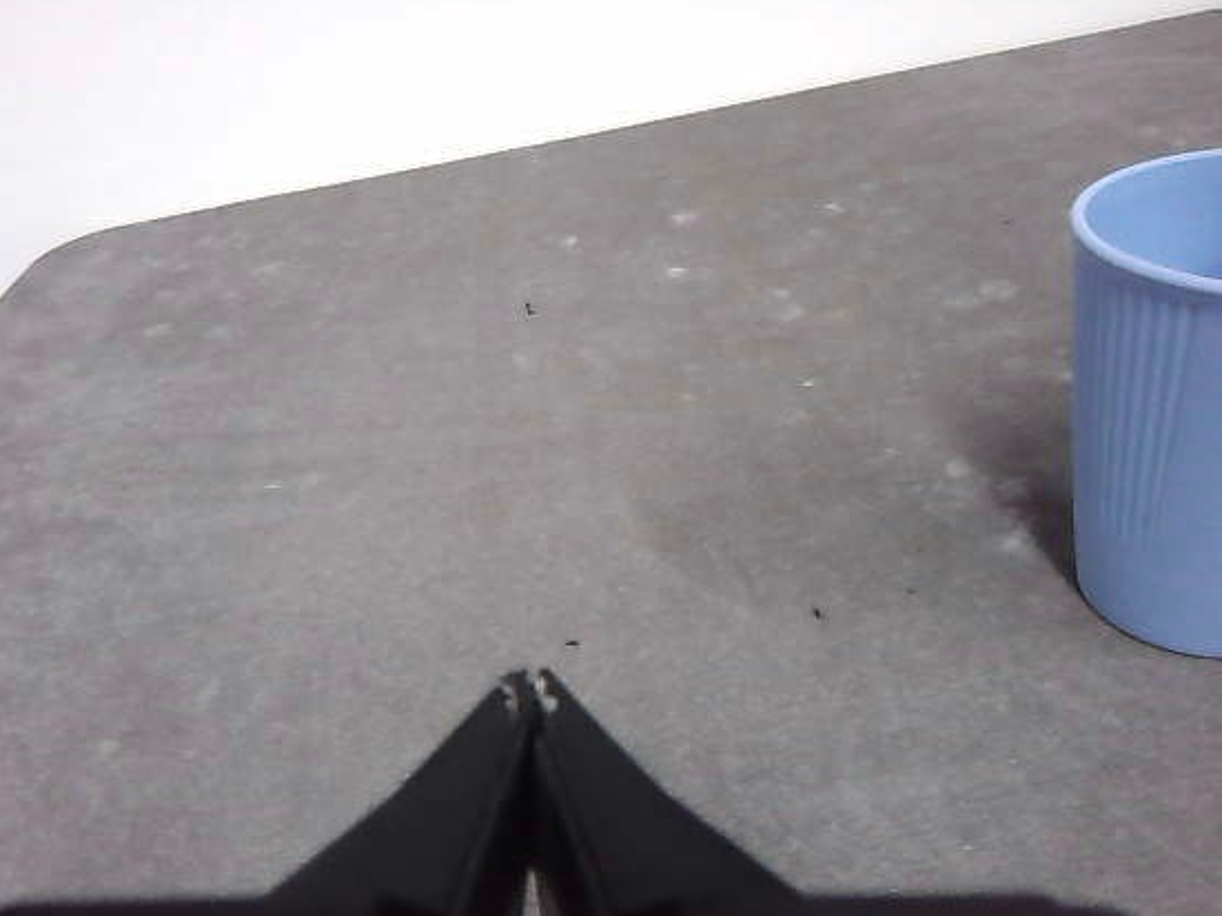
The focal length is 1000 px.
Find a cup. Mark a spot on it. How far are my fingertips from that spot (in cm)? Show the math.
Where the fingertips would meet: pixel (537, 742), depth ≈ 12.3 cm
Cup: pixel (1145, 222), depth ≈ 25.2 cm
Ahead = object depth - fingertip depth = 25.2 - 12.3 = 12.9 cm
Right of the fingertips ≈ 15.3 cm
Down from the fingertips ≈ -9.9 cm
Distance = √(ahead² + right² + down²) = √(12.9² + 15.3² + (-9.9)²) = 22.3 cm
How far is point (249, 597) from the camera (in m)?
0.35
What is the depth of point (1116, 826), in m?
0.23
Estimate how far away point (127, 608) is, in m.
0.36
